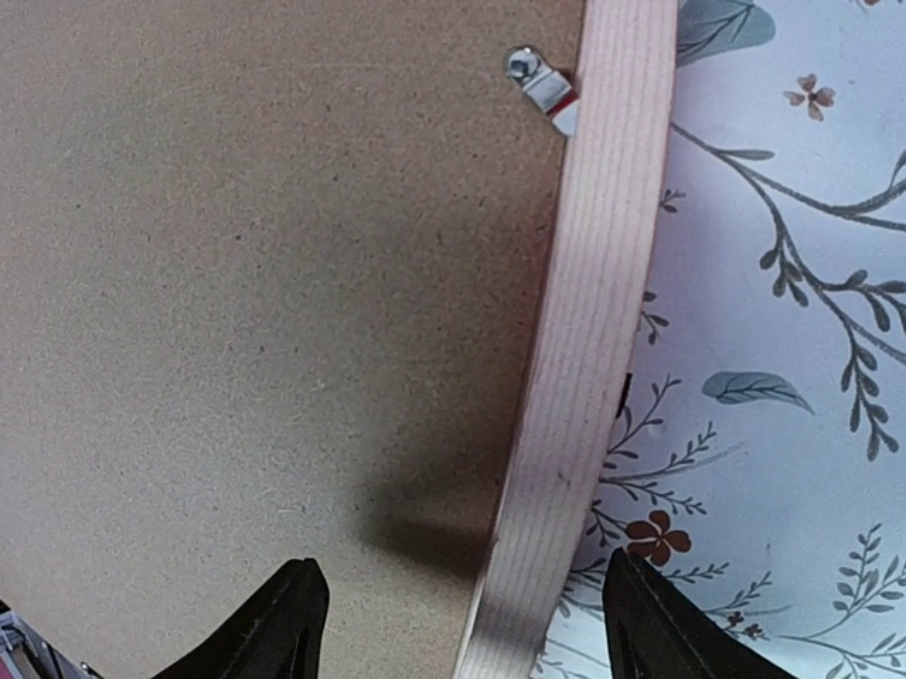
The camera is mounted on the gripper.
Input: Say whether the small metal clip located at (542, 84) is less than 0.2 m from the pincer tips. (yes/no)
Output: Yes
